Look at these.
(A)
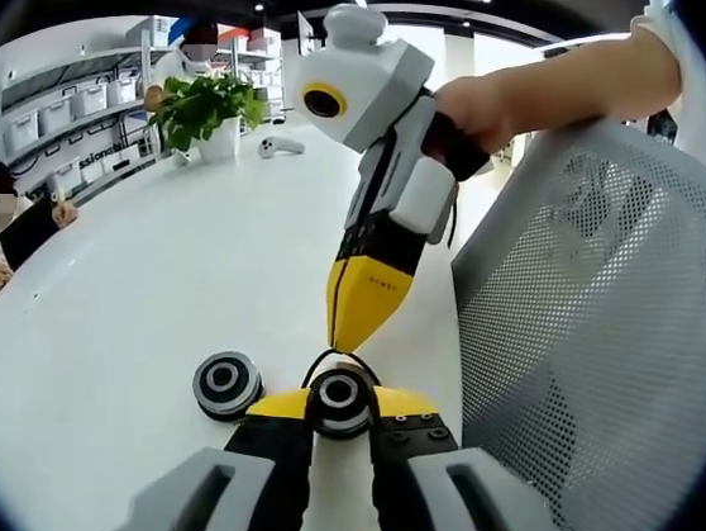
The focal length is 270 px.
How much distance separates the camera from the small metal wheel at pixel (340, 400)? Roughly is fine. Looks like 120 millimeters.
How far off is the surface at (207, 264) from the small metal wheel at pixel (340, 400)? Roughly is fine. Around 212 millimeters, point to point.
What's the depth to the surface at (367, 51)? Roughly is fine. About 110 millimeters from the camera.
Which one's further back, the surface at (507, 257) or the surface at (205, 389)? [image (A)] the surface at (507, 257)
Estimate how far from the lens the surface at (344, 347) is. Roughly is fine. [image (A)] The camera is 129 millimeters from the surface at (344, 347).
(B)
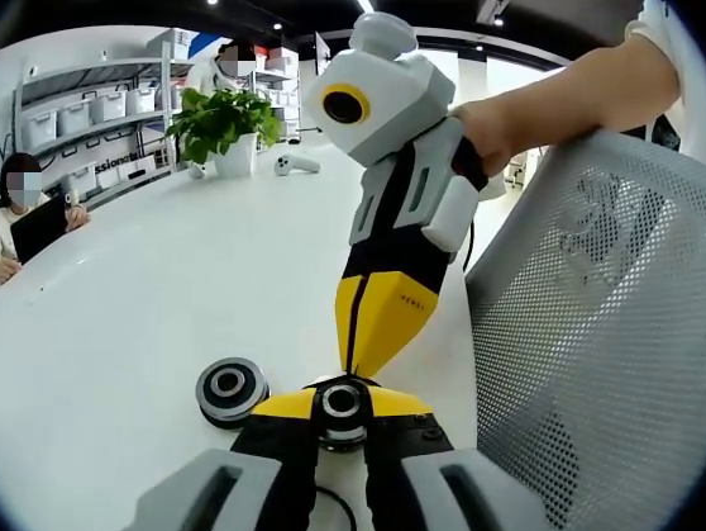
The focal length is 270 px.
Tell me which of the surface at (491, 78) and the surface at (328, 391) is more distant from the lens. The surface at (491, 78), it's more distant.
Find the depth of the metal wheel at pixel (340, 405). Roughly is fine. I'd say 120 millimeters.
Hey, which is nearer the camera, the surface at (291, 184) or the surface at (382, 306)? The surface at (382, 306) is nearer.
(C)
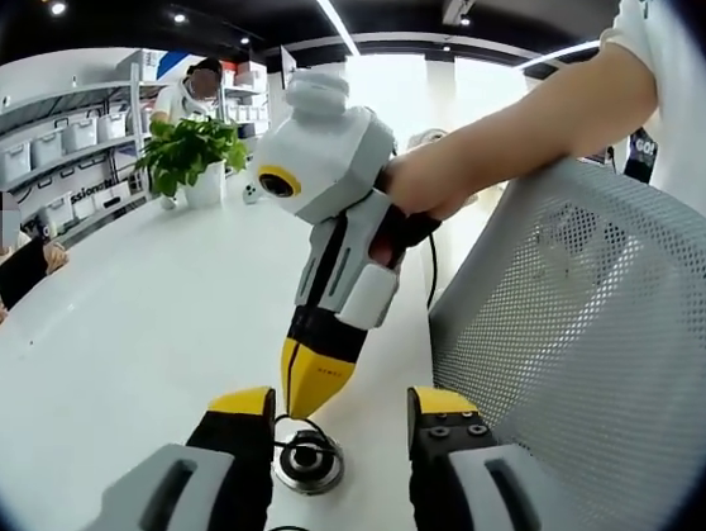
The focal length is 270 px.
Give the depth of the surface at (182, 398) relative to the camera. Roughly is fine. 170 millimeters, roughly.
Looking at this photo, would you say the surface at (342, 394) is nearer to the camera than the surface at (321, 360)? No
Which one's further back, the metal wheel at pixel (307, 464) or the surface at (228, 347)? the surface at (228, 347)
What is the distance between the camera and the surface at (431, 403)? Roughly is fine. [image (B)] The surface at (431, 403) sits about 135 millimeters away.
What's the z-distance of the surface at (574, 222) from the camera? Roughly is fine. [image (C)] 138 millimeters or so.
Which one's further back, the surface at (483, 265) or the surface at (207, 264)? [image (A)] It would be the surface at (207, 264).
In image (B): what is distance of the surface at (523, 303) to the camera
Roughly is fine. Close to 172 millimeters.
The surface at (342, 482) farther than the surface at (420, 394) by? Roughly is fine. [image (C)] By about 21 millimeters.
